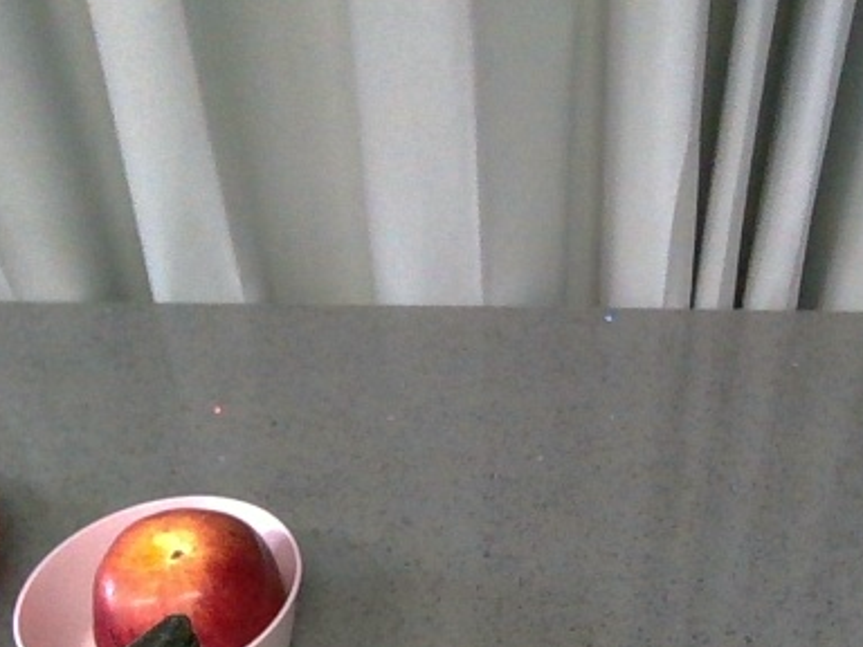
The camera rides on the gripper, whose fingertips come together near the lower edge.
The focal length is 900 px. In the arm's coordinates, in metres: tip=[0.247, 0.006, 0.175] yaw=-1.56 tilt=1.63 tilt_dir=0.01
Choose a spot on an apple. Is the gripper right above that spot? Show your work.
Apple: pixel (196, 562)
Going straight down, the gripper lands: below the picture
Error right in the picture: about -0.134 m
Error up in the picture: about 0.221 m
Picture right, in the arm's axes = (cos(yaw), sin(yaw)) = (cos(-1.56), sin(-1.56)) = (0.011, -1.000)
Picture up, in the arm's axes = (-sin(yaw), cos(yaw)) = (1.000, 0.011)
Move = error right * picture right + error up * picture up = -0.134 * (0.011, -1.000) + 0.221 * (1.000, 0.011) = (0.220, 0.136) m
Goal = tip + move = (0.247, 0.006) + (0.220, 0.136) = (0.467, 0.142) m
Length of the move = sqrt(0.220^2 + 0.136^2) = 0.259 m
Lined up (within 0.02 m)? 0.259 >= 0.02, so no
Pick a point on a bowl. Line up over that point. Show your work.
Bowl: pixel (57, 596)
Going straight down, the gripper lands: below the picture
Error right in the picture: about -0.211 m
Error up in the picture: about 0.247 m
Picture right, in the arm's axes = (cos(yaw), sin(yaw)) = (cos(-1.56), sin(-1.56)) = (0.011, -1.000)
Picture up, in the arm's axes = (-sin(yaw), cos(yaw)) = (1.000, 0.011)
Move = error right * picture right + error up * picture up = -0.211 * (0.011, -1.000) + 0.247 * (1.000, 0.011) = (0.245, 0.214) m
Goal = tip + move = (0.247, 0.006) + (0.245, 0.214) = (0.492, 0.220) m
Length of the move = sqrt(0.245^2 + 0.214^2) = 0.325 m
Lined up before moving (within 0.02 m)? 0.325 >= 0.02, so no
